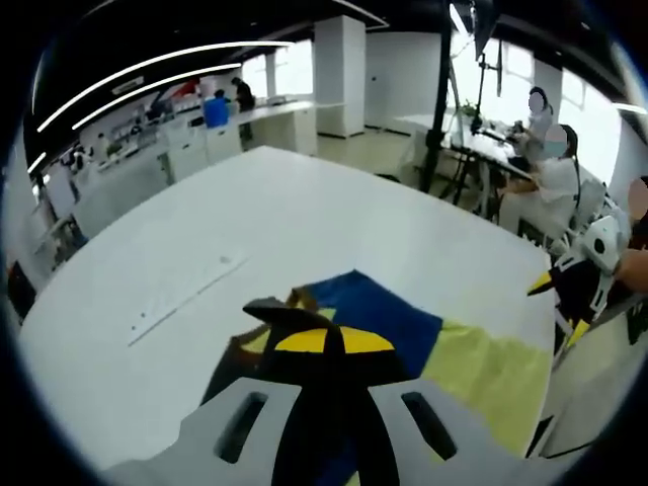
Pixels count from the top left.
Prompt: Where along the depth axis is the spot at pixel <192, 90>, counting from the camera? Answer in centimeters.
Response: Somewhere near 384.2 centimeters.

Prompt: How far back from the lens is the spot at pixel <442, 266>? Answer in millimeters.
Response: It's 345 millimeters away.

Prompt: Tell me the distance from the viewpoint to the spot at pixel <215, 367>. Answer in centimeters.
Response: The depth is 21.4 centimeters.

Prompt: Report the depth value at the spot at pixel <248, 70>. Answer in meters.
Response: Around 4.461 meters.

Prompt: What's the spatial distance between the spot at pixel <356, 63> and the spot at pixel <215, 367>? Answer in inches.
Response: Approximately 175.2 inches.

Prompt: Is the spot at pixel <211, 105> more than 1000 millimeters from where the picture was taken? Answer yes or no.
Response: yes

